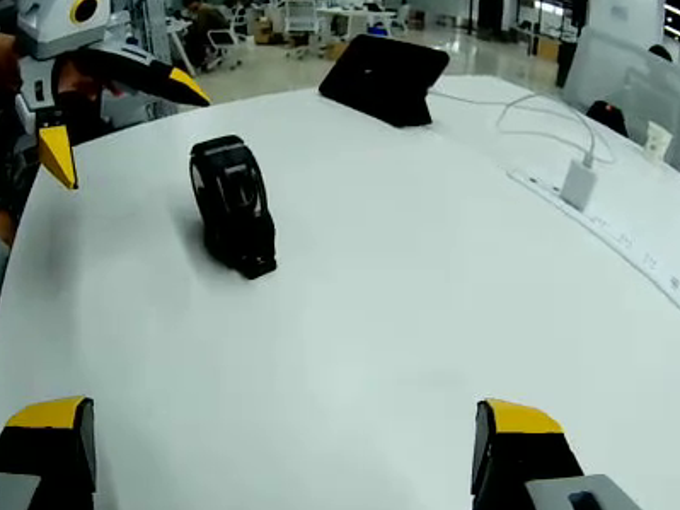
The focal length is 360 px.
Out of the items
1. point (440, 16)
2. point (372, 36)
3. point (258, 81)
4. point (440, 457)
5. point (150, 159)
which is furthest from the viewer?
point (440, 16)

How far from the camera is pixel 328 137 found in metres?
0.48

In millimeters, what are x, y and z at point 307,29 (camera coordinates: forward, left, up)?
(4136, 343, 2987)

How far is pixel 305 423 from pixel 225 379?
0.182ft

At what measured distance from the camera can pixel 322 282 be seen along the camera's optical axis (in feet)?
0.88

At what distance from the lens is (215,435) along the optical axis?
0.17m

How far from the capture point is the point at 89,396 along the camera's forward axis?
0.574 ft

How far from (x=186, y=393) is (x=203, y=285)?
92 mm

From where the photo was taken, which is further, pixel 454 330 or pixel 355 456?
pixel 454 330

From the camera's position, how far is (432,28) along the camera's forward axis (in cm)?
462.2

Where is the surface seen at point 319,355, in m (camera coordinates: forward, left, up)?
(0.221, 0.012, -0.063)

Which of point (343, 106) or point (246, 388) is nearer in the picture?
point (246, 388)

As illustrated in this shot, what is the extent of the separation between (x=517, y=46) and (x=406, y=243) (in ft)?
19.49

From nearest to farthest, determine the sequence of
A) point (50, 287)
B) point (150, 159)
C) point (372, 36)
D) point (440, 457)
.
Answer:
1. point (440, 457)
2. point (50, 287)
3. point (150, 159)
4. point (372, 36)

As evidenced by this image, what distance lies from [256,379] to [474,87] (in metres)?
0.84

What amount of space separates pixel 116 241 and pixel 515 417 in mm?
335

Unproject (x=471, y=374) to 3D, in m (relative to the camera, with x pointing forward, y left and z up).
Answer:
(0.214, -0.086, -0.077)

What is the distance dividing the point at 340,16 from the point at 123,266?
16.792 ft

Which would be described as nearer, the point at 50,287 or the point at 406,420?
the point at 406,420

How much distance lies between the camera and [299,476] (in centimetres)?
16.1

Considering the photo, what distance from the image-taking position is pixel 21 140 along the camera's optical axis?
73.7 cm

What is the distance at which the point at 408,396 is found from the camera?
202 mm

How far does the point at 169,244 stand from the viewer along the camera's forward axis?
11.52 inches
